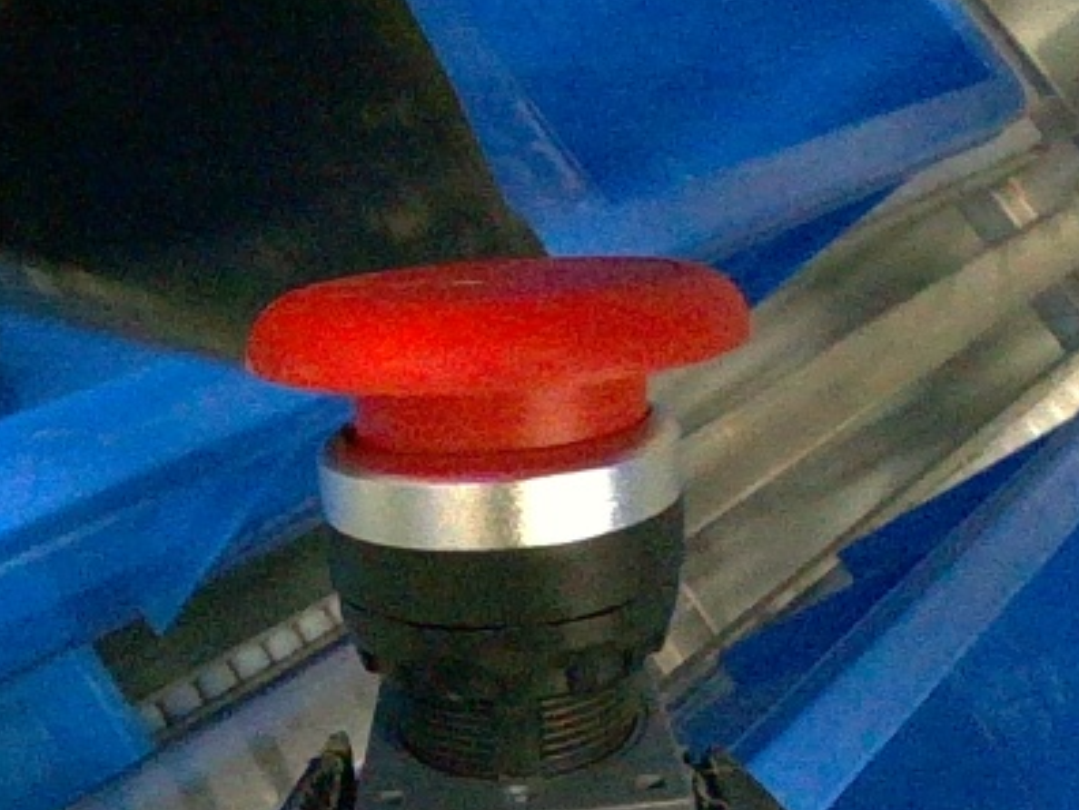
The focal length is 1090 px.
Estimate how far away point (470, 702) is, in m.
0.09
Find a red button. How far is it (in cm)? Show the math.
Position in the image: (472, 355)
Edges: (255, 369), (736, 344)
Size in the image = √((736 − 255)² + (369 − 344)²) = 482 px
Actual size ≈ 3.6 cm
Distance from the camera = focal length × actual size ÷ size in the image = 1090 × 3.6 ÷ 482 = 8.1 cm
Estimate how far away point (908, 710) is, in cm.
23.2
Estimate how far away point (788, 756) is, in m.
0.21
